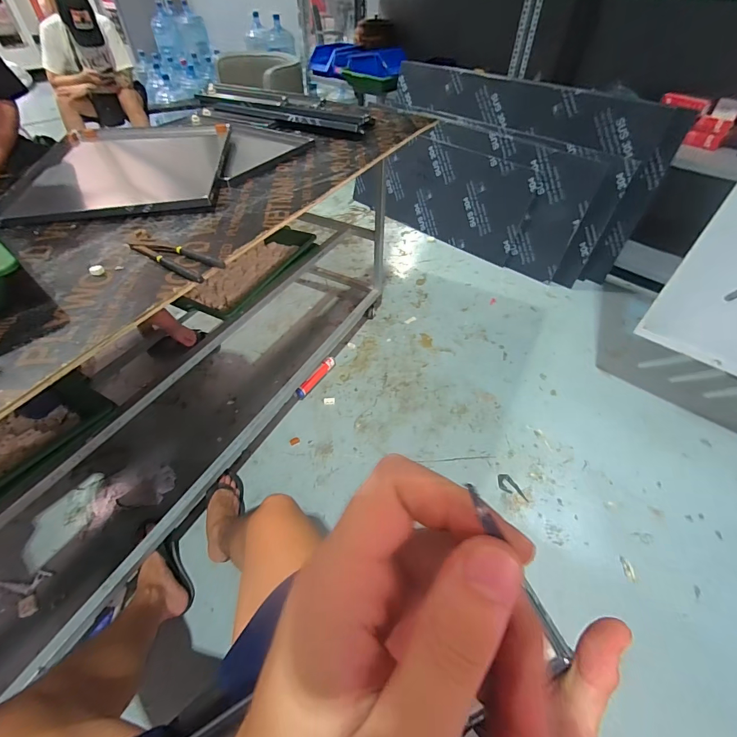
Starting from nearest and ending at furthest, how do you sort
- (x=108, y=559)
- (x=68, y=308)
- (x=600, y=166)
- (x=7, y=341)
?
(x=7, y=341) → (x=68, y=308) → (x=108, y=559) → (x=600, y=166)

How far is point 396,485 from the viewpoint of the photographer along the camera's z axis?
4.49 inches

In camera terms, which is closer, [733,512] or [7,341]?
[7,341]

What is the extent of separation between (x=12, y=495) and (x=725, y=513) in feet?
5.865

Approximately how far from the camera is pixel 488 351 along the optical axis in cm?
154.6

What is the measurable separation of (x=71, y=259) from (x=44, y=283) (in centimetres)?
7.8

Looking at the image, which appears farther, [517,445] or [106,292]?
[517,445]

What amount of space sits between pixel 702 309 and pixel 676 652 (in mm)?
902

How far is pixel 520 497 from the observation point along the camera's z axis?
3.720 ft

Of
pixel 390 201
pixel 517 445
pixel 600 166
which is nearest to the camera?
pixel 517 445

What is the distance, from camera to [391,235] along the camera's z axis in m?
2.240

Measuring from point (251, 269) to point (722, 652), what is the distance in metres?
1.654

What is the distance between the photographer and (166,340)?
158.5 cm

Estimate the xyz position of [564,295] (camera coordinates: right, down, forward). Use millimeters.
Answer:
(962, -359, 1829)

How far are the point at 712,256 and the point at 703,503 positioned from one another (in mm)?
713

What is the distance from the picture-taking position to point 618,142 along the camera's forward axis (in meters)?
1.539

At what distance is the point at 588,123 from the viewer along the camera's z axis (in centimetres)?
158.7

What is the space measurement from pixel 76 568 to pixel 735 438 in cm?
205.4

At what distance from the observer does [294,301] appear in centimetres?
176.2

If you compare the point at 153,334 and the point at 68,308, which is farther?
the point at 153,334

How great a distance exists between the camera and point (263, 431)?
1.243 meters

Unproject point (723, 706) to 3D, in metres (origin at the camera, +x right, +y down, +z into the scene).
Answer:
(0.768, 0.732, 0.808)

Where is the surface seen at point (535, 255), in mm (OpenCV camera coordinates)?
(834, -567, 1868)
